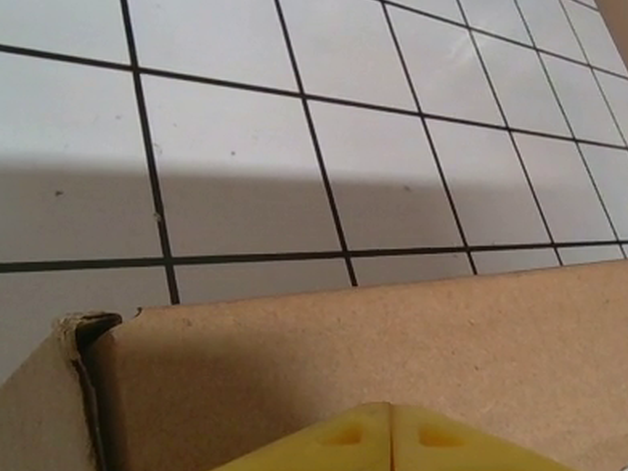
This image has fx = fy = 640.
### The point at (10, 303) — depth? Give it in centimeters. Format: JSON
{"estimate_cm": 24.3}

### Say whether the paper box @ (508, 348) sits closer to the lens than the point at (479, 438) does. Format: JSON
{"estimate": false}

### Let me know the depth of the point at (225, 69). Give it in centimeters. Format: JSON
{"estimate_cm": 34.8}

